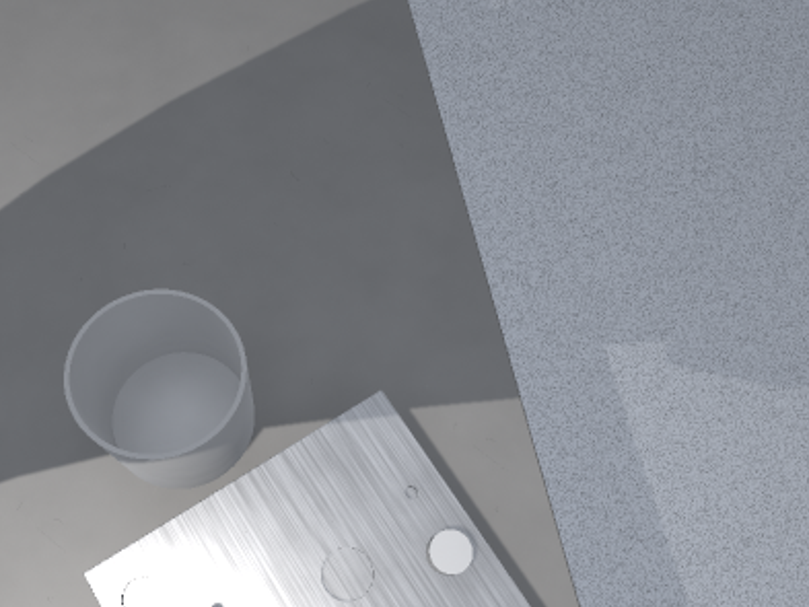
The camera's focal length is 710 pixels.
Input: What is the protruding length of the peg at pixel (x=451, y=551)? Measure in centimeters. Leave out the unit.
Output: 1.3
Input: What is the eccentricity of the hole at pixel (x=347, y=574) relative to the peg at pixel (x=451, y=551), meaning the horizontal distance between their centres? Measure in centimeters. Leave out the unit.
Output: 6.1
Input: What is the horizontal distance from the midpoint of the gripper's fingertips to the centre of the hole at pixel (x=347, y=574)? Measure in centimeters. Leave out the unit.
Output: 3.5
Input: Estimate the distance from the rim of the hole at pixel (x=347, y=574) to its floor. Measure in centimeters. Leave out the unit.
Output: 0.3
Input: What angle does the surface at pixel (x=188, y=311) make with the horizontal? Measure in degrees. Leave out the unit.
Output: 90
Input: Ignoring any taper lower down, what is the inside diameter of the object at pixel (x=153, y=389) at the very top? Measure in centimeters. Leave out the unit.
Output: 8.9
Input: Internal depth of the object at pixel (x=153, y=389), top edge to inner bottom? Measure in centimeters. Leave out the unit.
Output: 9.3
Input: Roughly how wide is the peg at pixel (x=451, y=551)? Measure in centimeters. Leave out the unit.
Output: 2.6
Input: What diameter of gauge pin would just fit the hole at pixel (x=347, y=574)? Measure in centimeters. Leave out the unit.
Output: 3.1
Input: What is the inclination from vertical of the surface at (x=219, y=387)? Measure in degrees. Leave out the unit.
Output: 90
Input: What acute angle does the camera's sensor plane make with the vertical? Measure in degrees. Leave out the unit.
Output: 65
